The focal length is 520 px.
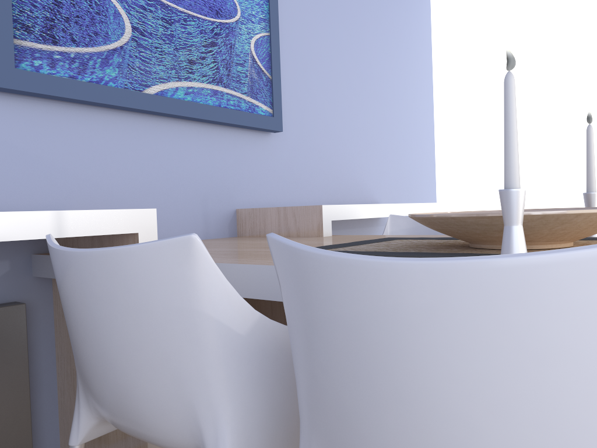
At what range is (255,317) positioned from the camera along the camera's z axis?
838mm

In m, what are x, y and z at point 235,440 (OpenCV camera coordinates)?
(-0.10, 0.33, 0.80)

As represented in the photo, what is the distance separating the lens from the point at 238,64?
2185 millimetres

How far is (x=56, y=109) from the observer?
163 centimetres

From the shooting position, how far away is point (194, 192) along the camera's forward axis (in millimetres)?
2076

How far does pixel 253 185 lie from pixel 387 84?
1.49 metres

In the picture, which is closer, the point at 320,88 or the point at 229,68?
the point at 229,68

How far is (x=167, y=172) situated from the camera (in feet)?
6.47

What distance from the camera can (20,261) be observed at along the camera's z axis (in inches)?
60.7

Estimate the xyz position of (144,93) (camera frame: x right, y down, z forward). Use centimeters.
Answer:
(-54, -46, 181)

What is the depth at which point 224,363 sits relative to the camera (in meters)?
0.79

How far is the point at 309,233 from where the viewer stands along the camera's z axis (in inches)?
79.5

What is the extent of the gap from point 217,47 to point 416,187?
2045 millimetres

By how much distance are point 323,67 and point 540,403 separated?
2.57m

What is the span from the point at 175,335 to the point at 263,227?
139cm

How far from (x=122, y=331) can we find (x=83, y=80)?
1.10 m

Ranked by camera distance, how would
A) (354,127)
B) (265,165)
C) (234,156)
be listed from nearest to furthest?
(234,156), (265,165), (354,127)

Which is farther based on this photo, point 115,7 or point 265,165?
point 265,165

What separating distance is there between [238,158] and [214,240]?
0.43 metres

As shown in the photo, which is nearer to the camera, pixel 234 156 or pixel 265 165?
pixel 234 156

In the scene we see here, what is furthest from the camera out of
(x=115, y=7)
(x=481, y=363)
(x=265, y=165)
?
(x=265, y=165)

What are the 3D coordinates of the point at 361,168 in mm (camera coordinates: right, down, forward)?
(376, -330, 3101)

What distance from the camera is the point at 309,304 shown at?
1.93 ft
